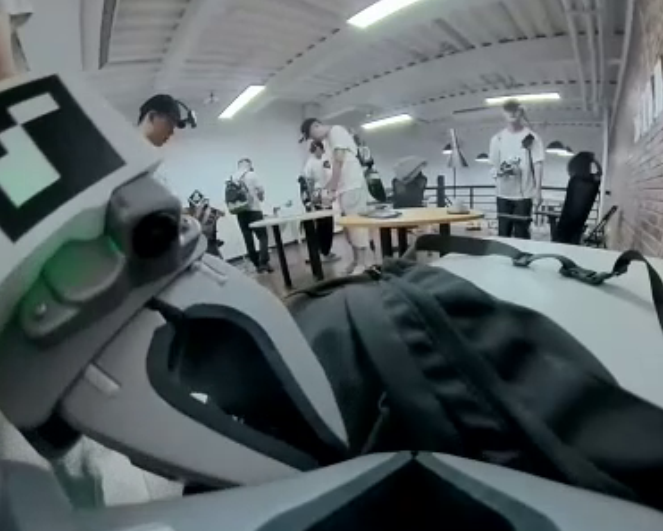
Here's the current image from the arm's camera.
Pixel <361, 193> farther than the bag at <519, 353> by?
295.2 centimeters
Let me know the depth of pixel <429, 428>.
9.6 centimeters
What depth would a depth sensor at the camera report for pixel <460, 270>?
40.9 centimeters
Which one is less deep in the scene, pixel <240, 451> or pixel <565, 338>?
Pixel <240, 451>
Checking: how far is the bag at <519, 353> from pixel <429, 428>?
6.2 centimeters
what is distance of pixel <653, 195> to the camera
80.3 centimeters
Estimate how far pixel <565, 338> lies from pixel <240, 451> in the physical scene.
16.1 centimeters
